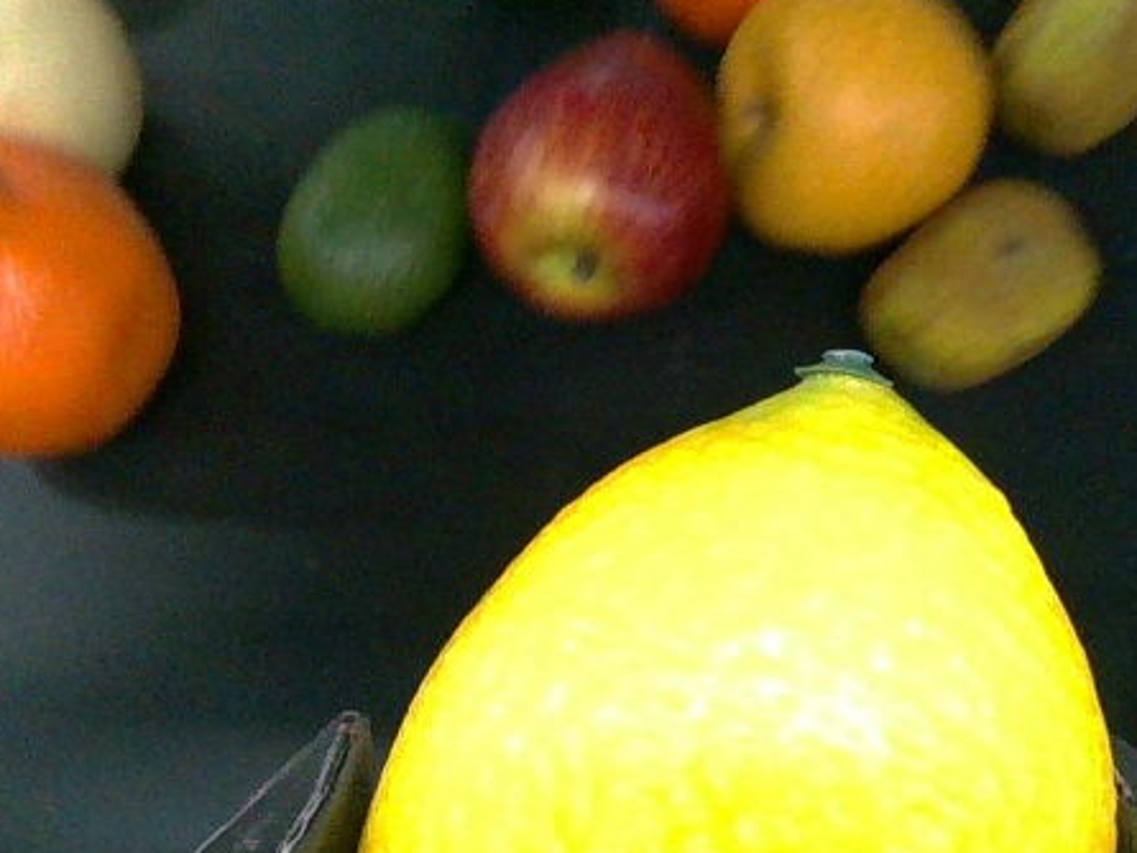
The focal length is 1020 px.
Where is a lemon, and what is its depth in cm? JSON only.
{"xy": [744, 769], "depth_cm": 6.8}
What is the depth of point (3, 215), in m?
0.278
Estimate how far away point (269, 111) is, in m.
0.396
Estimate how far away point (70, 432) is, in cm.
30.9
